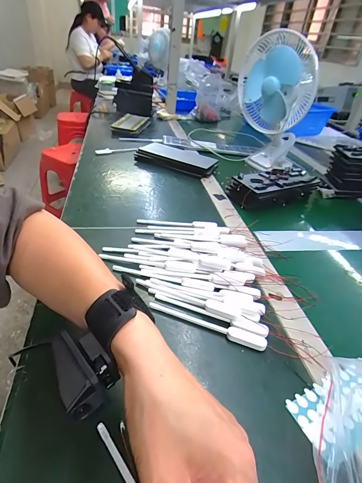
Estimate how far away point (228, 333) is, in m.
0.34
